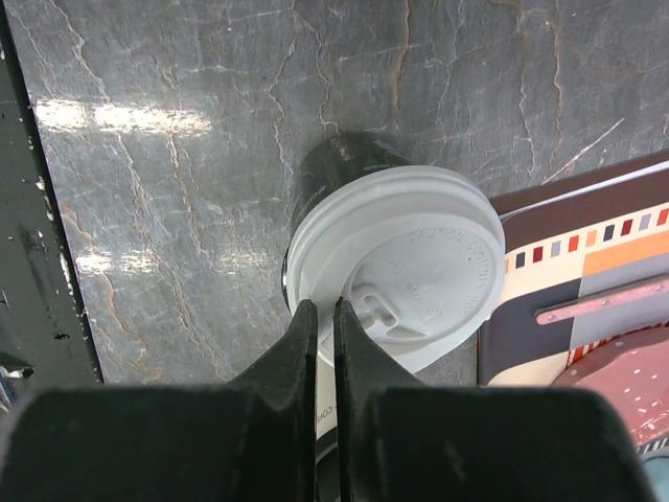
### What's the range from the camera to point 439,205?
Roughly 0.135 metres

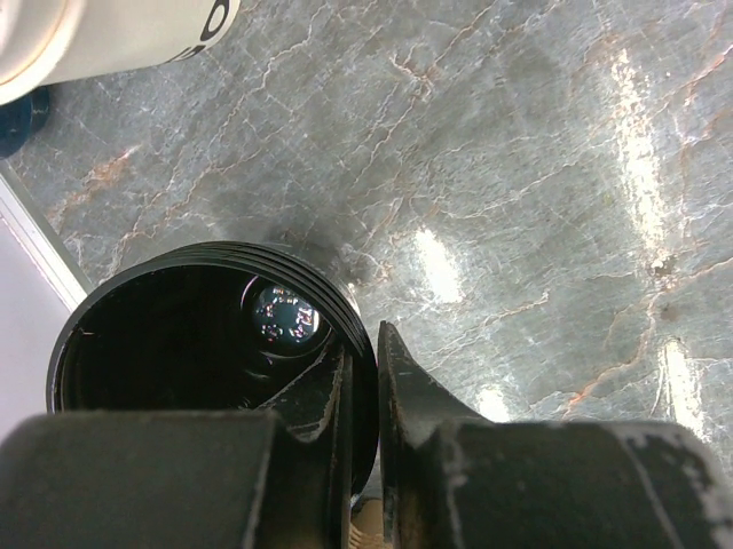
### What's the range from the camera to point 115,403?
Roughly 0.132 metres

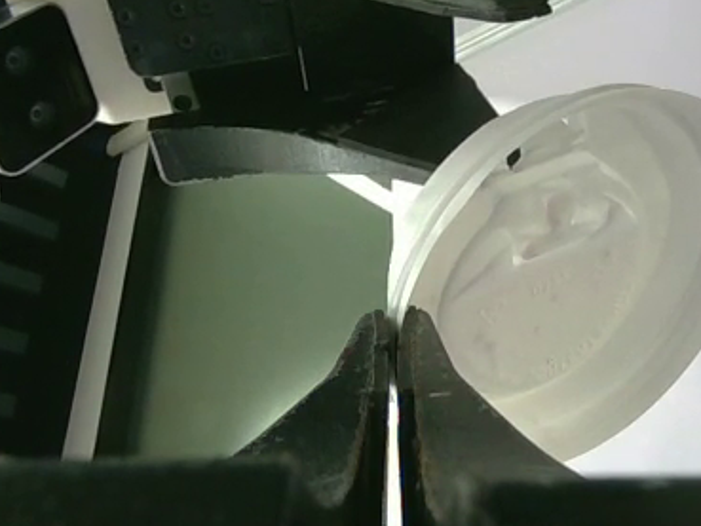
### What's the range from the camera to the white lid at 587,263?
Roughly 0.169 metres

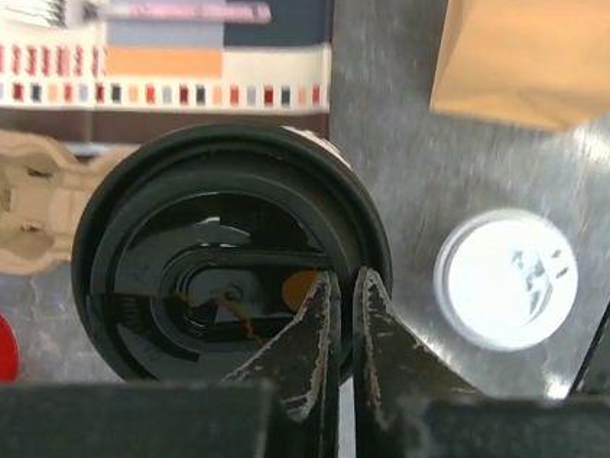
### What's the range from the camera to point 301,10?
Roughly 0.455 metres

